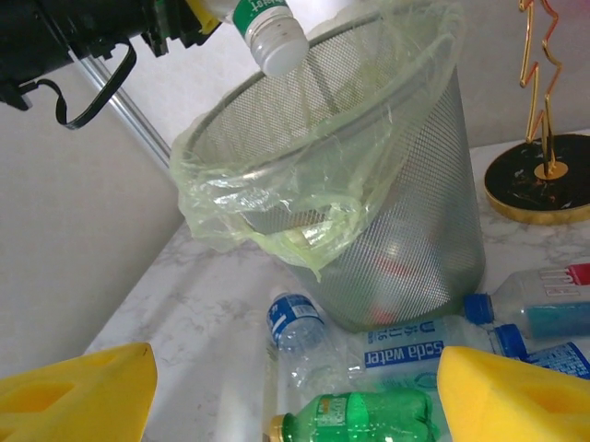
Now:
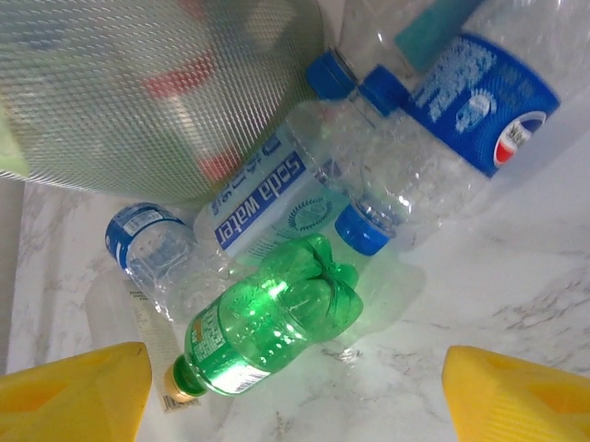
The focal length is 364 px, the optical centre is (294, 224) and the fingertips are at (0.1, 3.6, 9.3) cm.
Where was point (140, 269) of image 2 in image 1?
[292, 341]
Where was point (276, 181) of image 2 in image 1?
[422, 350]
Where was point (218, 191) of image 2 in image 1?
[376, 330]
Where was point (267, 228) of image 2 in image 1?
[401, 373]
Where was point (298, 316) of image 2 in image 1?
[401, 438]
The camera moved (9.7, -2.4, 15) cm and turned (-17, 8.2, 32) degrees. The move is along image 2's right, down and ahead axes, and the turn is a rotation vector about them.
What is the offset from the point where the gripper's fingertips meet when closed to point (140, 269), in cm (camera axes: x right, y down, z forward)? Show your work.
In image 1: (292, 341)
Lens distortion: small
Without the rotation = (292, 341) rotated by (17, -8.2, -32) degrees = (274, 233)
Shift in x = 274 - 140 = 134 px
Pixels from centre = 274 - 294 = -20 px
Depth = (focal length · move right - pixels from centre · move ahead) / shift = (364 · 9.7 - (-20) · 15) / 134 = (3530.8 - (-300)) / 134 = 3830.8 / 134 = 28.6 cm
Right of the camera = (x - centre x) · depth / focal length = (140 - 294) · 28.6 / 364 = -12.1 cm
Down from the camera = (y - centre y) · depth / focal length = (269 - 224) · 28.6 / 364 = 3.5 cm
From the fingertips = (right, down, depth) - fingertips = (-12.1, 3.5, 28.6) - (0.1, 3.6, 9.3) = (-12.2, -0.1, 19.3) cm
Is that point where the fingertips would close? no
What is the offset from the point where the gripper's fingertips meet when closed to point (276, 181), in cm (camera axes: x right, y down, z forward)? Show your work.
In image 1: (422, 350)
Lens distortion: small
Without the rotation = (422, 350) rotated by (17, -8.2, -32) degrees = (380, 174)
Shift in x = 380 - 276 = 104 px
Pixels from centre = 380 - 294 = 86 px
Depth = (focal length · move right - pixels from centre · move ahead) / shift = (364 · 9.7 - 86 · 15) / 104 = (3530.8 - 1290) / 104 = 2240.8 / 104 = 21.5 cm
Right of the camera = (x - centre x) · depth / focal length = (276 - 294) · 21.5 / 364 = -1.1 cm
Down from the camera = (y - centre y) · depth / focal length = (181 - 224) · 21.5 / 364 = -2.5 cm
From the fingertips = (right, down, depth) - fingertips = (-1.1, -2.5, 21.5) - (0.1, 3.6, 9.3) = (-1.2, -6.1, 12.2) cm
Is that point where the fingertips would close? no
